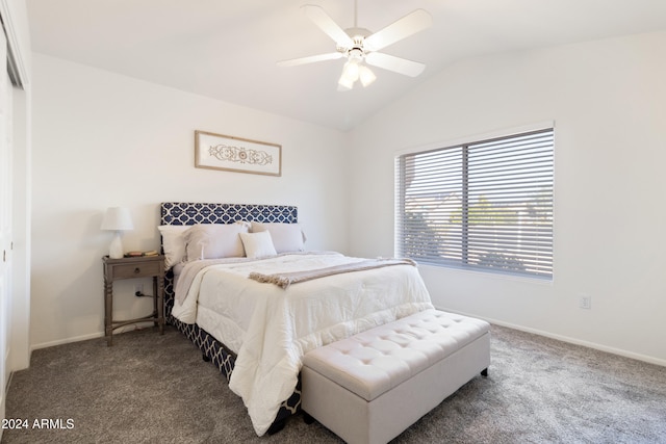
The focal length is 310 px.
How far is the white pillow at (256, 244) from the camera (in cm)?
330.1
